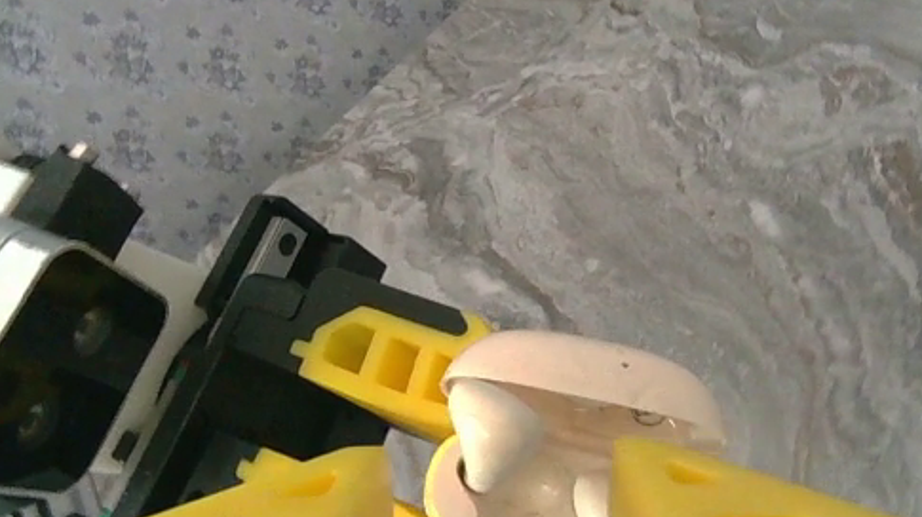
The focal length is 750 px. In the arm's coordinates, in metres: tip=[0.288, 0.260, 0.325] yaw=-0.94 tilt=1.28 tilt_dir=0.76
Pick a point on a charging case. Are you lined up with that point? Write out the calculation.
Charging case: pixel (611, 394)
Going straight down, the gripper lands: below the image
Error right in the image: about 0.013 m
Error up in the image: about 0.016 m
Image right, in the arm's axes = (cos(yaw), sin(yaw)) = (cos(-0.94), sin(-0.94)) = (0.590, -0.808)
Image up, in the arm's axes = (-sin(yaw), cos(yaw)) = (0.808, 0.590)
Move = error right * image right + error up * image up = 0.013 * (0.590, -0.808) + 0.016 * (0.808, 0.590) = (0.021, -0.001) m
Goal = tip + move = (0.288, 0.260) + (0.021, -0.001) = (0.309, 0.259) m
Distance to move = sqrt(0.021^2 + (-0.001)^2) = 0.021 m
Lined up (within 0.02 m)? 0.021 >= 0.02, so no
